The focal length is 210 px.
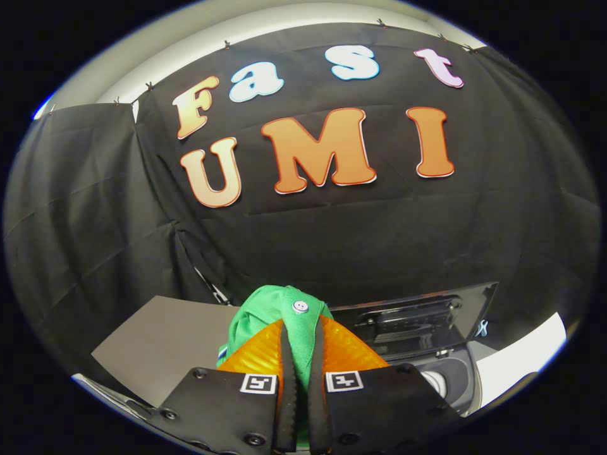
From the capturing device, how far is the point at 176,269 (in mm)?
955

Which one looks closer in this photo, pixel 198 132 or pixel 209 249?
pixel 198 132

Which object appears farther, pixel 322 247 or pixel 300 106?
pixel 322 247

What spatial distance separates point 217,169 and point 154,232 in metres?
0.499

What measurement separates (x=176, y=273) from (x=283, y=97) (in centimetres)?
108.9

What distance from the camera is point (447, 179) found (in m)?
0.595

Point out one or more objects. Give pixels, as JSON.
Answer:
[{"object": "bright green cloth garment", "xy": [265, 316]}, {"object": "small white button", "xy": [301, 307]}, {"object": "washing machine", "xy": [451, 382]}]

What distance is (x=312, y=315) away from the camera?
0.132m

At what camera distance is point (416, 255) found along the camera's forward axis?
0.726 m

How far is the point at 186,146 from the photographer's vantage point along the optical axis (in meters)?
0.805

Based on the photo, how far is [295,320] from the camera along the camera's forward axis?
0.406 feet

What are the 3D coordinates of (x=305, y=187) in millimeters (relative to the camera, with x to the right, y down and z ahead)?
(6, -170, 753)

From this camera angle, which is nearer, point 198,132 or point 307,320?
point 307,320

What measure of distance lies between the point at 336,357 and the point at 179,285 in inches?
45.24

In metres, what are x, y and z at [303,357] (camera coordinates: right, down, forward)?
(0.000, 0.079, 0.090)

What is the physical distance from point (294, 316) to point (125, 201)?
3.522 feet

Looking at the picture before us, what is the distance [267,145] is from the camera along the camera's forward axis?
2.366ft

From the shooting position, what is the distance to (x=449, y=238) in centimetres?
66.2
